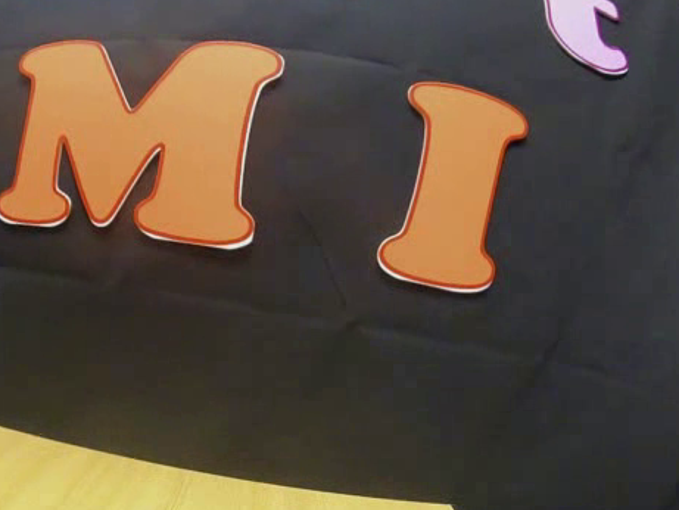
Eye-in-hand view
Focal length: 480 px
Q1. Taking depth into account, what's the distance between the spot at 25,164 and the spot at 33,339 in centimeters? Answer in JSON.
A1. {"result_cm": 29}

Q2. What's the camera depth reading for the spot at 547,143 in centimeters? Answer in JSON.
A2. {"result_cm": 61}

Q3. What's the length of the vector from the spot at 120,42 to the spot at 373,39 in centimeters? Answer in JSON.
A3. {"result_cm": 34}

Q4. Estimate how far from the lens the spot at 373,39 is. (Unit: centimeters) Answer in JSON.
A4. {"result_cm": 58}

